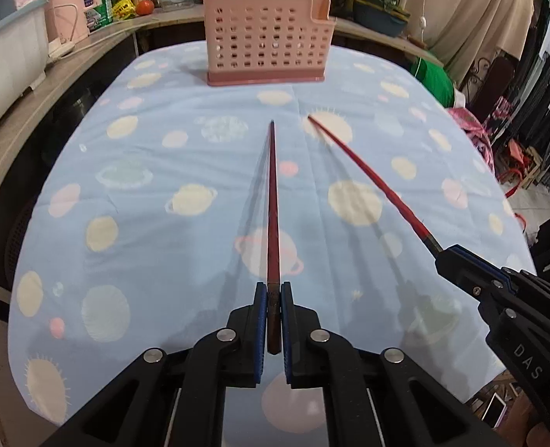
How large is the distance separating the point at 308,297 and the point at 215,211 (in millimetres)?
102

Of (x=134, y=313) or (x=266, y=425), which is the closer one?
(x=266, y=425)

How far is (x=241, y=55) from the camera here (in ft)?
0.88

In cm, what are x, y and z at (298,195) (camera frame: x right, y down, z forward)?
(2.1, -2.5, 21.1)

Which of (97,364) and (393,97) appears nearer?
(97,364)

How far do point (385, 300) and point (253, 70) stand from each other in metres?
0.33

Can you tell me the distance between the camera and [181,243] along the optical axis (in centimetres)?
17.7

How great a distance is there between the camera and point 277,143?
0.24 metres

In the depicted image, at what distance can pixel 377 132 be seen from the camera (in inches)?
10.79

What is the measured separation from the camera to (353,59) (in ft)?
1.40

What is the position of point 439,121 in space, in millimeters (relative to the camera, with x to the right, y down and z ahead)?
(301, -187, 333)

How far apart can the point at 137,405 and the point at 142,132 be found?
280 mm

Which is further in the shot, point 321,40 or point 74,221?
point 321,40

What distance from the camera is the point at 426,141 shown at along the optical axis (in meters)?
0.28

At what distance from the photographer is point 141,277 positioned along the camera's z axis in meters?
0.16

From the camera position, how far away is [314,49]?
0.28 m

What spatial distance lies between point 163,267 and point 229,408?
0.11 m

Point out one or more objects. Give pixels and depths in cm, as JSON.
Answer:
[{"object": "pink perforated holder", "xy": [267, 48], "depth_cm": 26.5}, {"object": "dark red chopstick", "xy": [271, 207], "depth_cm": 19.2}, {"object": "blue planet-print cloth", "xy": [155, 207], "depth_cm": 19.1}]
